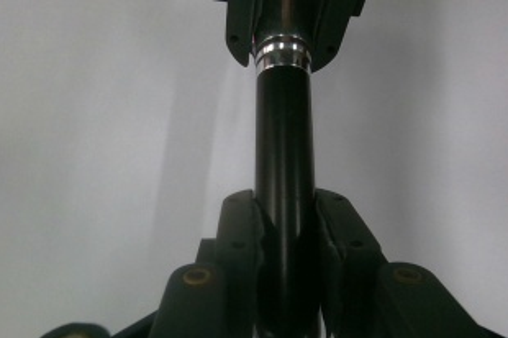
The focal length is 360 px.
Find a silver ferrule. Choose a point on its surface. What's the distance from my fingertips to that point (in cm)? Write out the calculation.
Where the fingertips would meet: at (280, 220), depth: about 11.4 cm
Silver ferrule: at (281, 51), depth: about 9.2 cm
Ahead = object depth - fingertip depth = 9.2 - 11.4 = -2.2 cm
Right of the fingertips: about -0.2 cm
Down from the fingertips: about -4.5 cm
Distance = sqrt(ahead^2 + right^2 + down^2) = sqrt((-2.2)^2 + (-0.2)^2 + (-4.5)^2) = 5.0 cm
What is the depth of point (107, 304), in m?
0.138
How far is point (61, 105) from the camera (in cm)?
15.6
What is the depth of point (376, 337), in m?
0.071
